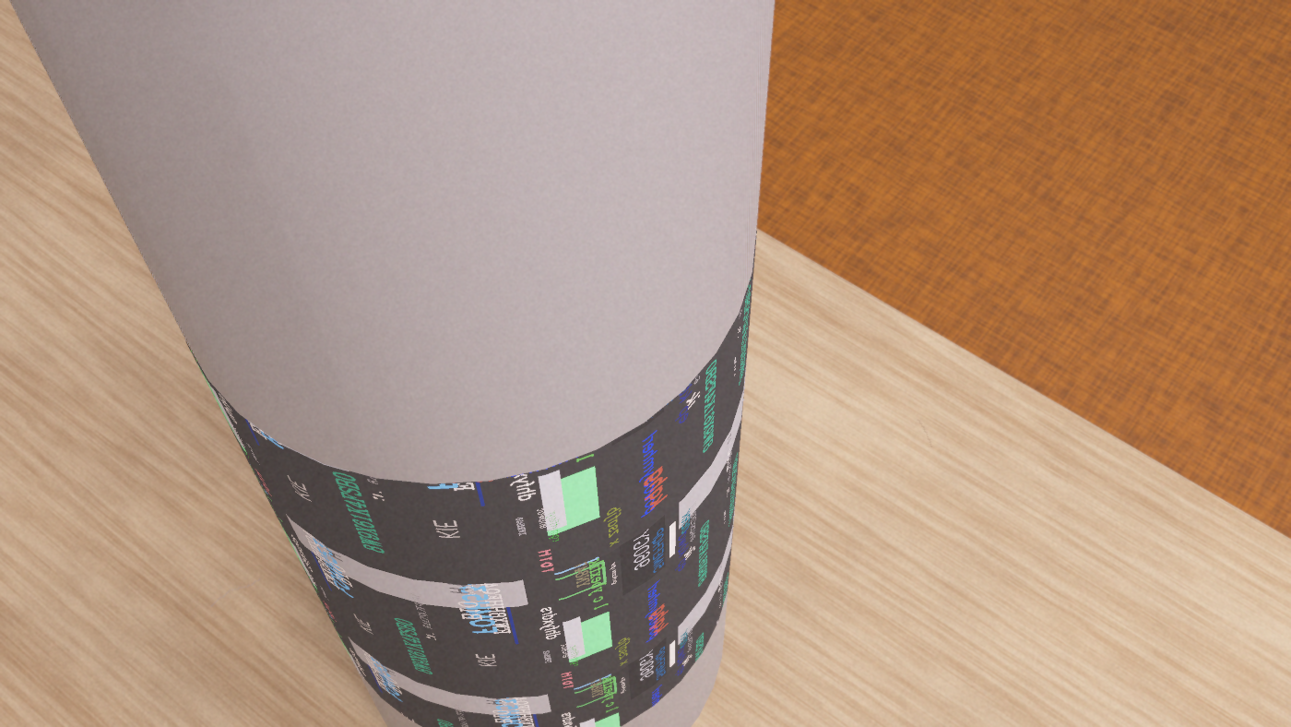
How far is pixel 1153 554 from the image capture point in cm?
35.2

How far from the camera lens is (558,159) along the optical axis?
0.468 feet

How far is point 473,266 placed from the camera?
152mm

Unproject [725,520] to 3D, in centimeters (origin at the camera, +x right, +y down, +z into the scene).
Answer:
(1.5, 2.9, 26.2)

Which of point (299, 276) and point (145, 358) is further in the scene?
point (145, 358)

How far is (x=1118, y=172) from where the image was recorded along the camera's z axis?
1.206 m

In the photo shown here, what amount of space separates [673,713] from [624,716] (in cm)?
2.5

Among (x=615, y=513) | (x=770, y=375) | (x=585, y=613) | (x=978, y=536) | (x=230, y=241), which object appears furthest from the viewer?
(x=770, y=375)

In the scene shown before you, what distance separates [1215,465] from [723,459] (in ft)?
2.998

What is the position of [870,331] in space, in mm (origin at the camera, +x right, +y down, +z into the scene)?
(62, -9, 390)

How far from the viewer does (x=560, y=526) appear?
20.7 cm

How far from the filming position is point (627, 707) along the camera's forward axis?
0.283 metres

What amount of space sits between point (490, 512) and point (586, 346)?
3.8 cm

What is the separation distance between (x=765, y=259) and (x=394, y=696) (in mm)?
176

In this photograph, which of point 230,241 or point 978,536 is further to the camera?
point 978,536

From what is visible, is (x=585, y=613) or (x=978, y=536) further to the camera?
(x=978, y=536)

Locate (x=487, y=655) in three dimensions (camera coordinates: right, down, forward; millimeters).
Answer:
(-27, 50, 244)

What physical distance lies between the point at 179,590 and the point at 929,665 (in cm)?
18.5

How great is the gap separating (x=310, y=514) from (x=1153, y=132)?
3.772 feet

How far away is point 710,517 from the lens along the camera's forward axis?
0.247 meters

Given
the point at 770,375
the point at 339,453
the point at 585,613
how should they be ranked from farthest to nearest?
the point at 770,375, the point at 585,613, the point at 339,453

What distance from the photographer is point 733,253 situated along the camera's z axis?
18.9 cm

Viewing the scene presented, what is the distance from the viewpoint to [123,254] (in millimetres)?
409
